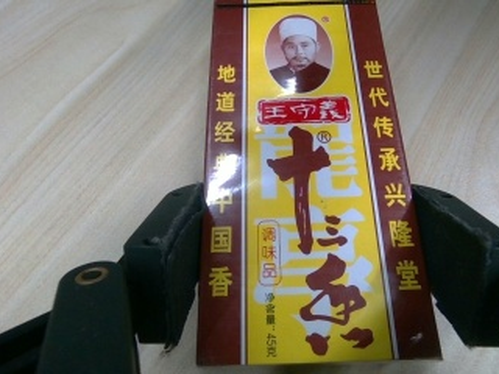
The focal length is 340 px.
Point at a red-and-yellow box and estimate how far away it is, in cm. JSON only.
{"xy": [315, 290], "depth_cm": 7.9}
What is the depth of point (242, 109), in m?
0.096
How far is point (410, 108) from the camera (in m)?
0.132
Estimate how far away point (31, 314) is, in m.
0.107
